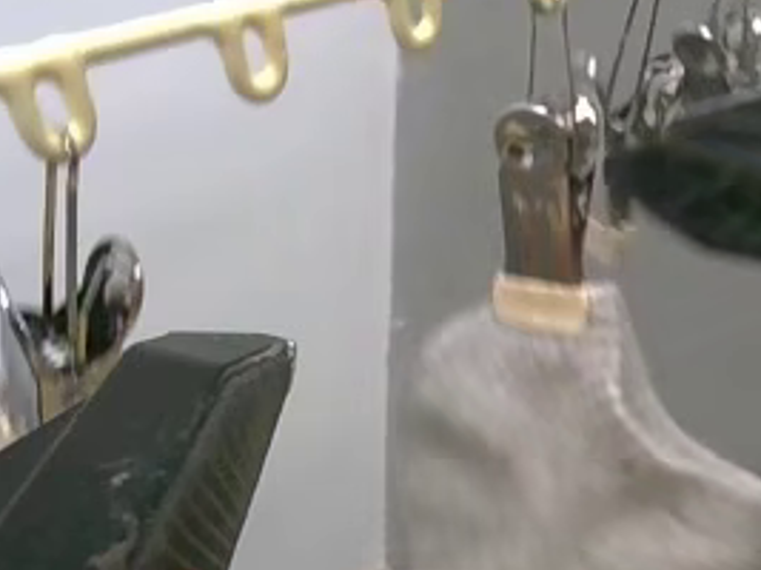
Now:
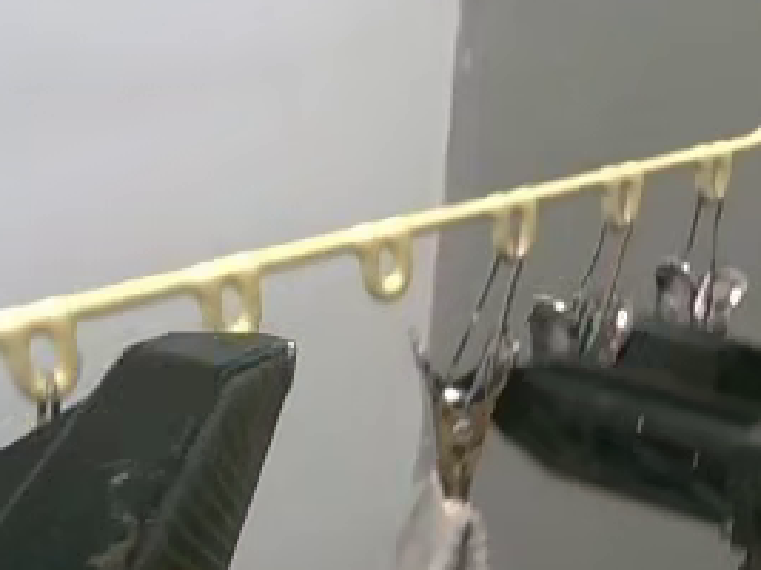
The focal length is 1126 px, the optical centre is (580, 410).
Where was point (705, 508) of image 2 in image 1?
moved
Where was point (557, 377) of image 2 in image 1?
moved
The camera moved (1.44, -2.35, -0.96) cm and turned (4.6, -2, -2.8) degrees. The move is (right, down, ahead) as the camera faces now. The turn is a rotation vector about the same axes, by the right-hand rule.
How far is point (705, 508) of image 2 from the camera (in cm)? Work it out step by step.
Same point in image 1: it moved, so can't triangulate
Estimated depth ≈ 22.2 cm
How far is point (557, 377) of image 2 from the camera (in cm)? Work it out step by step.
Same point in image 1: it moved, so can't triangulate
Estimated depth ≈ 22.6 cm
